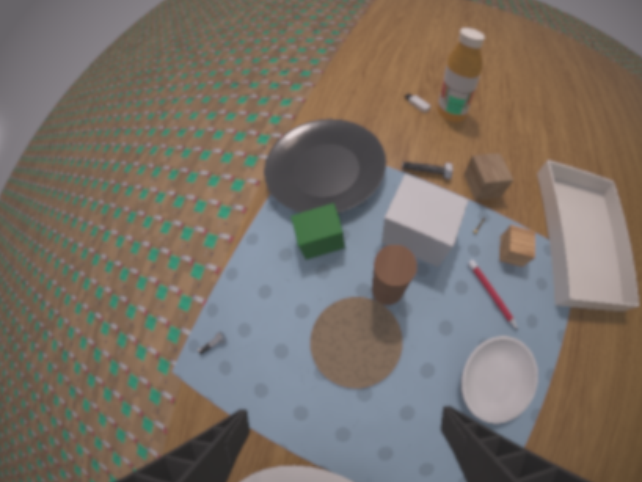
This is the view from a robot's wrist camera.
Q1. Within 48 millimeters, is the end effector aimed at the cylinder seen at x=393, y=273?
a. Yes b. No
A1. b.

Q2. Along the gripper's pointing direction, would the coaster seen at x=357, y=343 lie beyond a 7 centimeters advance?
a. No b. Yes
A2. b.

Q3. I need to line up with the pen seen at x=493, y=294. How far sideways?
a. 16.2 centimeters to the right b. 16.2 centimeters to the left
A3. a.

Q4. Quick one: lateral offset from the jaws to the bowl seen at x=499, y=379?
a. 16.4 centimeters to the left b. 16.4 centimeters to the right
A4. b.

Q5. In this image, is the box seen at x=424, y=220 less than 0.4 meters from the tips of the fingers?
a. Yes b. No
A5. a.

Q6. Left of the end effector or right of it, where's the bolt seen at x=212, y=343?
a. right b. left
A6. b.

